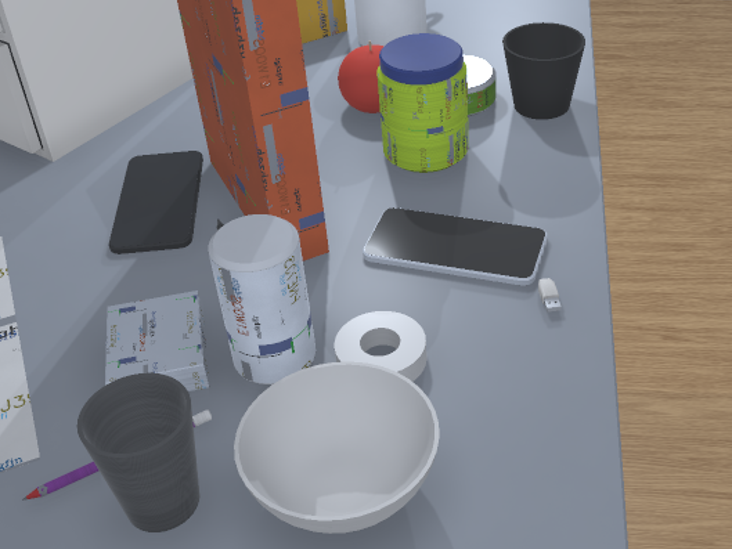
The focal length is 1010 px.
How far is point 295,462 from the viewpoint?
2.369 feet

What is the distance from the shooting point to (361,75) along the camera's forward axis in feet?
3.43

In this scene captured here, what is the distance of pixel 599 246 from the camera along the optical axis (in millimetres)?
888

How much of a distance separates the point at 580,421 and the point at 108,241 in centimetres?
47.3

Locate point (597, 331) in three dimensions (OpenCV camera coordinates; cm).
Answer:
(18.7, 4.6, 80.7)

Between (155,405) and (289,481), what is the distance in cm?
10.6

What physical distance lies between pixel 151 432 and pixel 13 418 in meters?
0.14

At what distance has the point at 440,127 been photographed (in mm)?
961

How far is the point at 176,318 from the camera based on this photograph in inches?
32.31

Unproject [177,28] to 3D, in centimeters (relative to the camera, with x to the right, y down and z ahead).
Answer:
(-21.2, -27.8, 113.9)

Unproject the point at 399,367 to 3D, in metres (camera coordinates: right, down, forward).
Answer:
(0.025, 0.070, 0.768)

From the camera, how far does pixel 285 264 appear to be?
0.72 m

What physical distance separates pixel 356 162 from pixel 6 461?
0.44m

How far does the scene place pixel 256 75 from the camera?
77.8 cm

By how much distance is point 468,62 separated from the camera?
109.3cm

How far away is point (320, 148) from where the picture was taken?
1.05 m
